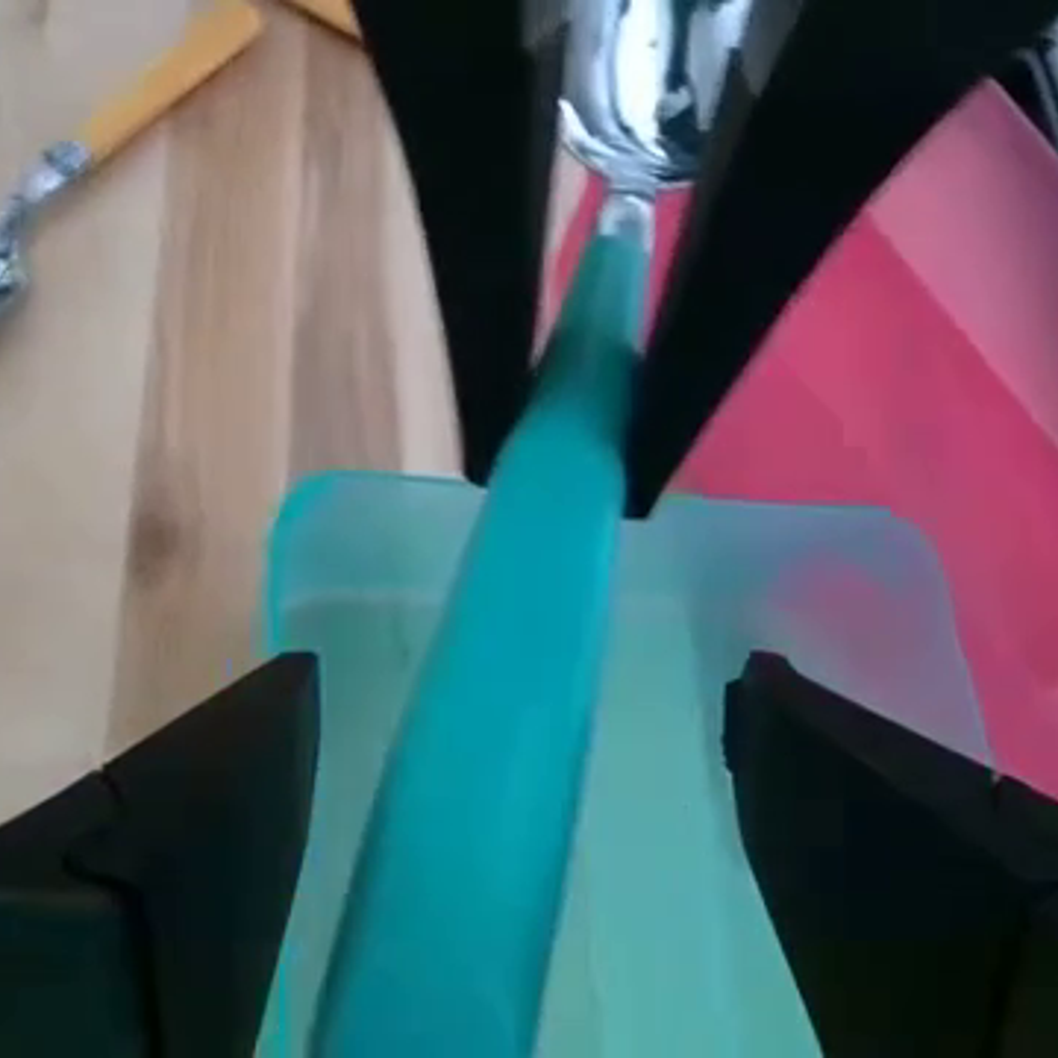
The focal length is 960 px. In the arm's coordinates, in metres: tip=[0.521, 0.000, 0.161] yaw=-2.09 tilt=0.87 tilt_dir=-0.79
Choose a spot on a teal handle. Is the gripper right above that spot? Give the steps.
Teal handle: pixel (456, 891)
Going straight down, the gripper lands at: (524, 697)
Gap right in the image: about -0.016 m
Gap up in the image: about -0.024 m
Image right, in the arm's axes = (cos(yaw), sin(yaw)) = (cos(-2.09), sin(-2.09)) = (-0.496, -0.868)
Image up, in the arm's axes = (-sin(yaw), cos(yaw)) = (0.868, -0.496)
Move = gap right * image right + gap up * image up = -0.016 * (-0.496, -0.868) + (-0.024) * (0.868, -0.496) = (-0.013, 0.026) m
Goal = tip + move = (0.521, 0.000) + (-0.013, 0.026) = (0.508, 0.026) m
Distance to move = sqrt((-0.013)^2 + 0.026^2) = 0.029 m
Lined up (within 0.02 m)? 0.029 >= 0.02, so no
